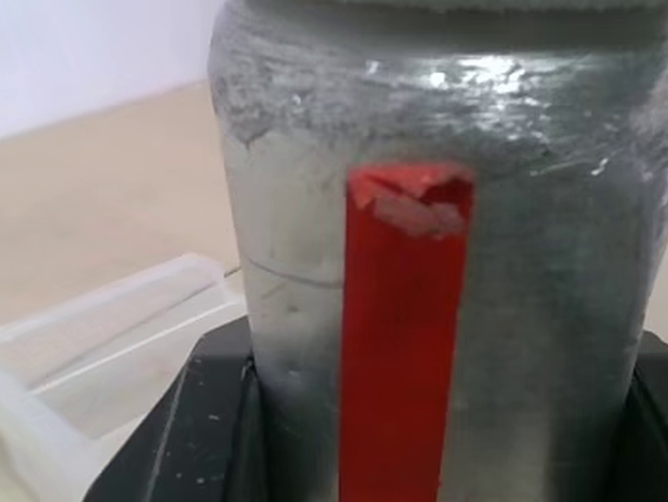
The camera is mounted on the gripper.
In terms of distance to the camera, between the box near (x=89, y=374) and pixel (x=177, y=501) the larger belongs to the box near (x=89, y=374).
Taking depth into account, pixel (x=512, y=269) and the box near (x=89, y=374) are 10in apart.
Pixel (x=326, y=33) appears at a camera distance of 2in.
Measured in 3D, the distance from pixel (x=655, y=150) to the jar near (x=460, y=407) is 1in.
